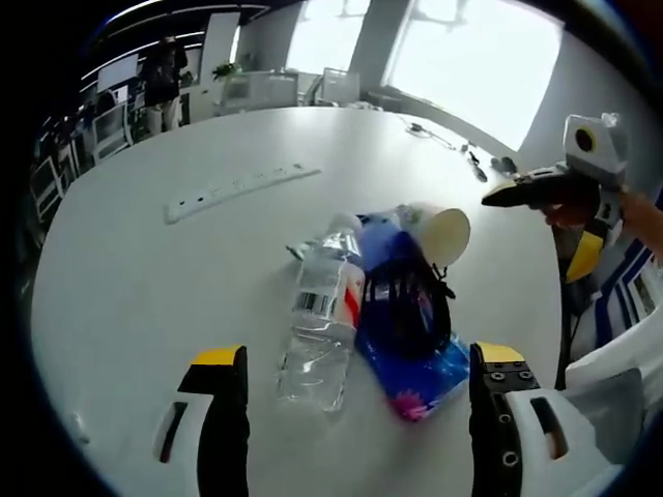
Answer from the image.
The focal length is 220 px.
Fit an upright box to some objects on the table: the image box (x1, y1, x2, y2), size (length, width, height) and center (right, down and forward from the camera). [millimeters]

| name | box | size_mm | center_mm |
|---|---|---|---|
| clear plastic bottle | [279, 214, 365, 411] | [160, 48, 69] | [-7, 48, 176] |

